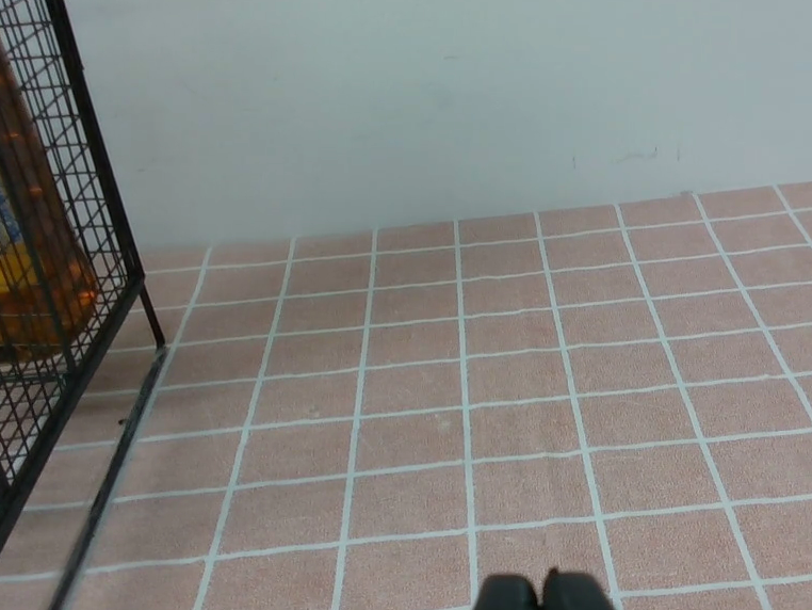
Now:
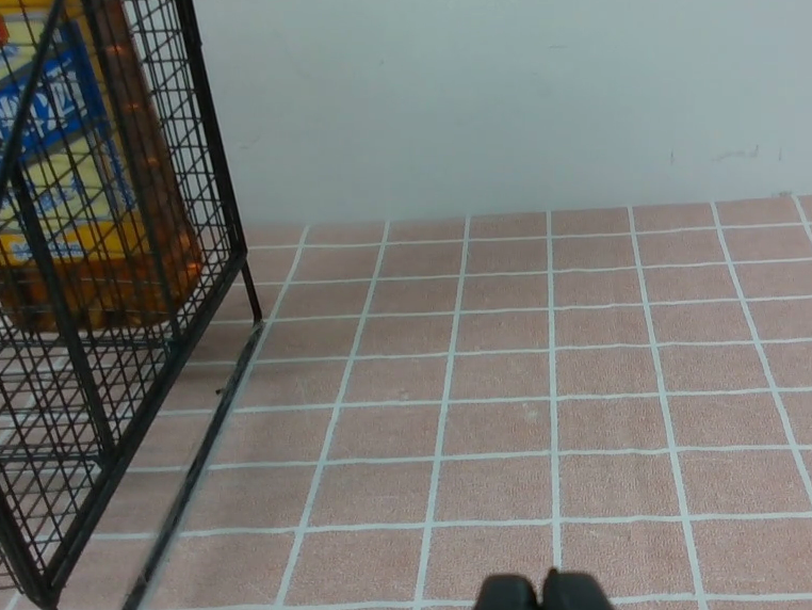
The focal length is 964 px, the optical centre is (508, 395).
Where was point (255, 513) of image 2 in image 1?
[163, 544]
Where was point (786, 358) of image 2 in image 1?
[692, 354]
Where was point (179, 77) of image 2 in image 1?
[61, 103]
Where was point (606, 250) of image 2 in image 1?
[514, 256]
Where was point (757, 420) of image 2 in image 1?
[665, 416]
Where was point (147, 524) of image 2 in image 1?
[51, 563]
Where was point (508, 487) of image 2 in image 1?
[422, 500]
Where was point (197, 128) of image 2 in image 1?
[84, 154]
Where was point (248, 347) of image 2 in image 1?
[151, 374]
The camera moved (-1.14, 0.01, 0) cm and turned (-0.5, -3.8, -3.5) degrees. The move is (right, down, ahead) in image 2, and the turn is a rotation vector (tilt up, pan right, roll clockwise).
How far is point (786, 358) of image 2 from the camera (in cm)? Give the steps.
Match in image 1: (692, 354)
Lens distortion: small
With the camera's turn undone = (692, 354) rotated by (0.5, 3.8, 3.5) degrees = (762, 358)
Parallax in x = 762 - 786 = -24 px
Pixels from centre = 762 - 508 = 254 px
Depth = (focal length · move right - pixels from centre · move ahead) / parallax = (964 · (-1.14) - 254 · 0) / (-24) = (-1098.96 - 0) / (-24) = -1098.96 / (-24) = 45.8 cm
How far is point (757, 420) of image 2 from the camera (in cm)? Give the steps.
Match in image 1: (665, 416)
Lens distortion: small
With the camera's turn undone = (665, 416) rotated by (0.5, 3.8, 3.5) degrees = (730, 419)
Parallax in x = 730 - 757 = -27 px
Pixels from centre = 730 - 508 = 222 px
Depth = (focal length · move right - pixels from centre · move ahead) / parallax = (964 · (-1.14) - 222 · 0) / (-27) = (-1098.96 - 0) / (-27) = -1098.96 / (-27) = 40.7 cm
